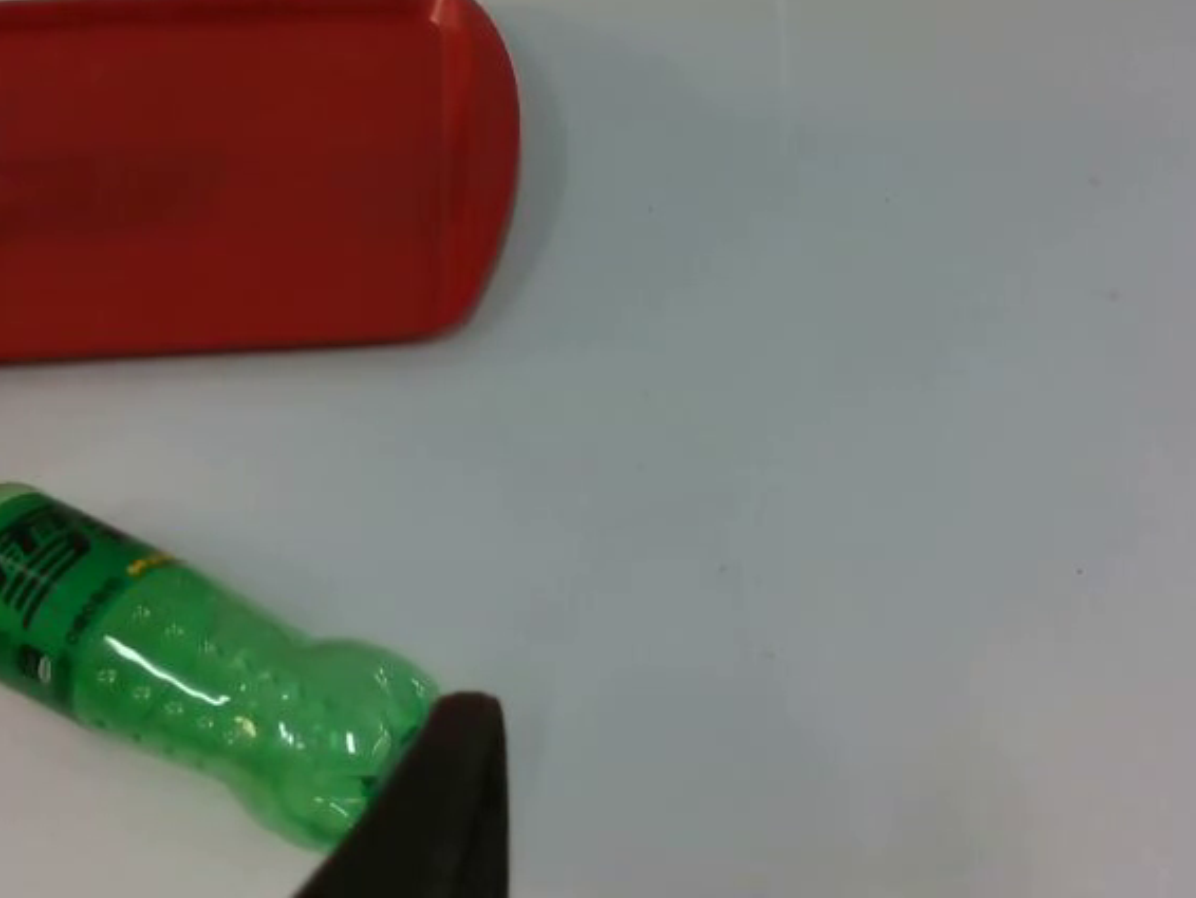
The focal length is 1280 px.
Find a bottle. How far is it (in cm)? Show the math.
Location: (7, 580)
Edges: (92, 727), (175, 560)
Span in the image = sqrt((175 - 92)^2 + (727 - 560)^2) = 186 px
Actual span ≈ 5.5 cm
Distance = focal length * actual span / span in the image = 1280 * 5.5 / 186 = 37.8 cm
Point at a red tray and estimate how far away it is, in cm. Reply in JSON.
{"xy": [222, 170], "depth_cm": 61.1}
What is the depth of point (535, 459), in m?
0.496
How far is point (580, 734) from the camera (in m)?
0.422
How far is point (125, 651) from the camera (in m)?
0.386
